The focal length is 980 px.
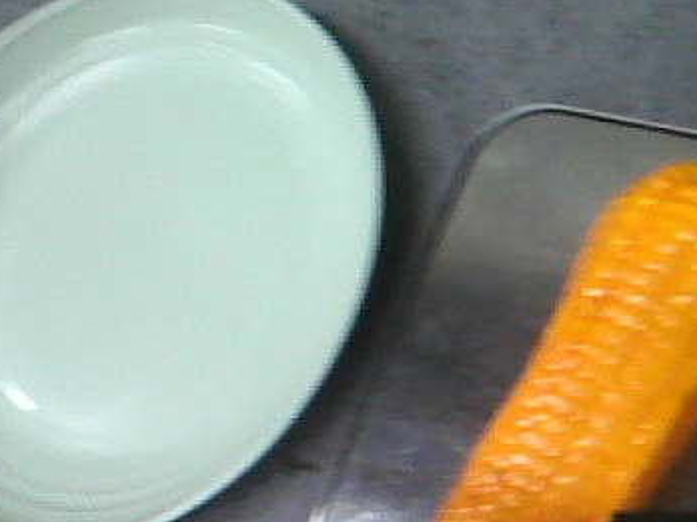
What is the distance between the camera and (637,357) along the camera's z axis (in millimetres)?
209

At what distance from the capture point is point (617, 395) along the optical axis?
209 millimetres

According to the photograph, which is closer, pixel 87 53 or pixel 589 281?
pixel 589 281

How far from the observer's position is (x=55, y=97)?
39.0 cm

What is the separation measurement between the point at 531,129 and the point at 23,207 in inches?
7.97

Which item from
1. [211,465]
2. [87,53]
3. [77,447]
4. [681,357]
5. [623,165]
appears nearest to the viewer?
[681,357]

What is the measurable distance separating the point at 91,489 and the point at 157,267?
0.260 feet

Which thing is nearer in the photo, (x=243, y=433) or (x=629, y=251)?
(x=629, y=251)

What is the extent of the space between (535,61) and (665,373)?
15.0cm

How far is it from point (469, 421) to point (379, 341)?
0.126 feet

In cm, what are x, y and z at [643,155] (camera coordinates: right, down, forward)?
(7.8, -2.8, 26.4)

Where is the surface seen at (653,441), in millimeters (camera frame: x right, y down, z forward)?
(64, 38, 206)

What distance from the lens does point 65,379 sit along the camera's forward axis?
343 mm

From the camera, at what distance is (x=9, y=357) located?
1.170ft

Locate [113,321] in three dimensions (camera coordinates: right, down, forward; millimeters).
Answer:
(-82, 21, 343)

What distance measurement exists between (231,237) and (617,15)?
145 millimetres

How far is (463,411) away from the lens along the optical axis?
25.9 centimetres

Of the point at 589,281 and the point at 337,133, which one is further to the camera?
the point at 337,133

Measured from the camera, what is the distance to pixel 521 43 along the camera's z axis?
0.332m

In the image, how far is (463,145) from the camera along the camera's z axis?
323mm

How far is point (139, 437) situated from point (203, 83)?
0.427ft

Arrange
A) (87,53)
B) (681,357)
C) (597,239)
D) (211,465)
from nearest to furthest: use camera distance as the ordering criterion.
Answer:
(681,357)
(597,239)
(211,465)
(87,53)

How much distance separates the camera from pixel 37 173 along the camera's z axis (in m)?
0.382
